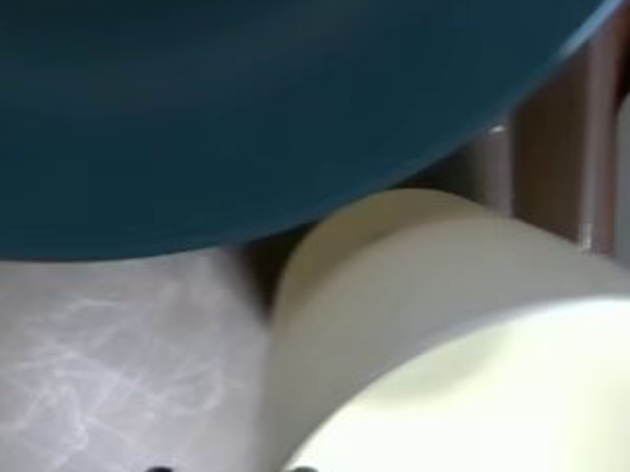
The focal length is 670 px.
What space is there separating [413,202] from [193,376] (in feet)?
0.212

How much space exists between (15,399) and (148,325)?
35 mm

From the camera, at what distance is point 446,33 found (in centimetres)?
11.1

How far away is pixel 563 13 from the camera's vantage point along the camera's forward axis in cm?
10.3

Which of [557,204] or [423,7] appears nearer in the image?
[423,7]

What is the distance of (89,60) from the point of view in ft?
0.373

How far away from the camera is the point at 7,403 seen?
0.142 meters

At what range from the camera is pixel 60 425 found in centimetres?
14.7

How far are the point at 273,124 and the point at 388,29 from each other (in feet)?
0.085

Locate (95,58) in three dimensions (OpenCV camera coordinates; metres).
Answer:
(-0.039, -0.031, 0.114)

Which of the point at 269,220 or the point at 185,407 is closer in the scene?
the point at 269,220

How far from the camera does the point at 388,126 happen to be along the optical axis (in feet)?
0.341

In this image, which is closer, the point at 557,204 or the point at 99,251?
the point at 99,251

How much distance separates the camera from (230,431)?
0.163m

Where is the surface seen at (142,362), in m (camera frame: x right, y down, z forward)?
(-0.040, 0.029, 0.150)

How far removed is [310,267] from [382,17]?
5.1 centimetres

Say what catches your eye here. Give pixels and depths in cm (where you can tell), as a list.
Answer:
- dark blue plate (76, 60): 11.3 cm
- tilted white cup (550, 429)

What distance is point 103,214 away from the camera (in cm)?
9.3
